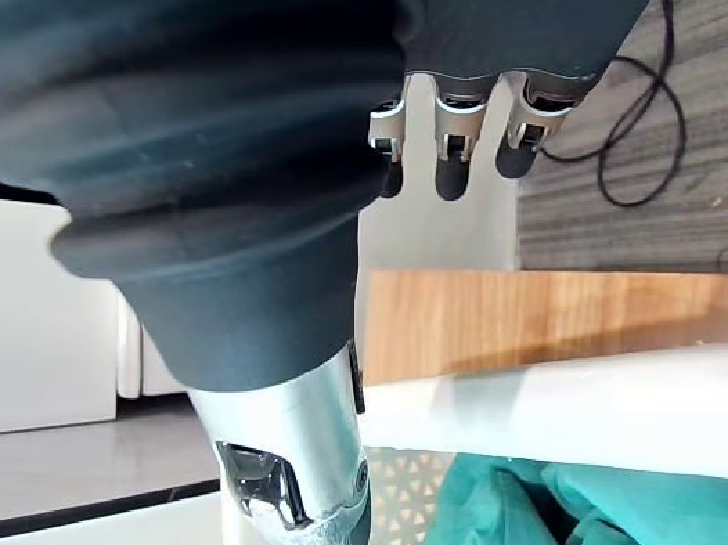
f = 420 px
Between the spot at <558, 183> and the spot at <422, 350>, the object deeper in the scene is the spot at <558, 183>.
The depth of the spot at <559, 437> is 11.5 centimeters.
The camera's distance to the spot at <659, 65> comes out to 56.5 centimeters.
Seen from the camera, the spot at <515, 386> lies at a depth of 12.8 centimeters.
